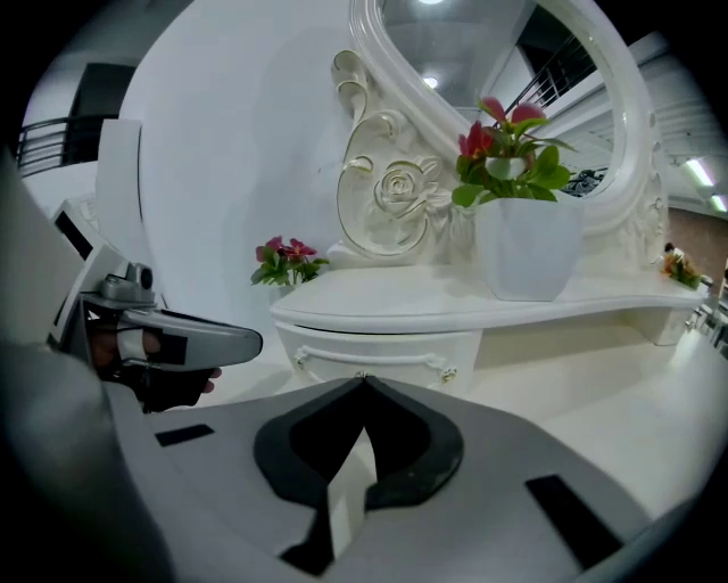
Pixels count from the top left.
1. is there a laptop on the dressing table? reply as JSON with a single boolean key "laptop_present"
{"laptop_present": false}
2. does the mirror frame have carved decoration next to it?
yes, a carved rose and scrolls
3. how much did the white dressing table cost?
can't tell from a photo
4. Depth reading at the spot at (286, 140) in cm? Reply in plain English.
The camera is 22.2 cm from the spot at (286, 140).
